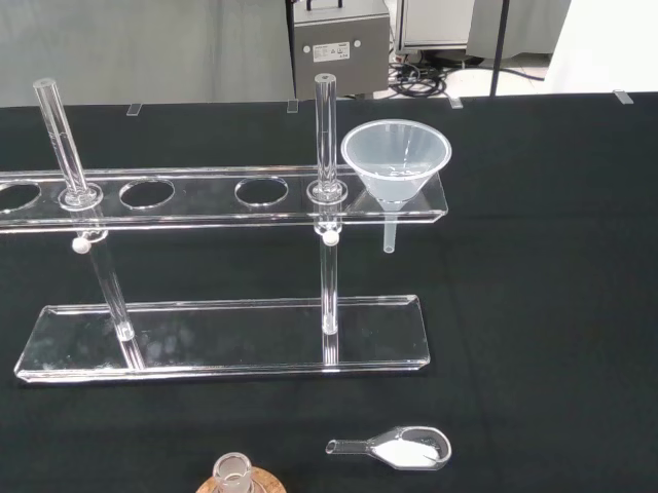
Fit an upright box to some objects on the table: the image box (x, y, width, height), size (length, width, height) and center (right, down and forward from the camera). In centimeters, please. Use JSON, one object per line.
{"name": "clear scoop", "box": [326, 426, 125, 44], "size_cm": [10.5, 3.2, 1.9], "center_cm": [5.1, 17.6, 54.2]}

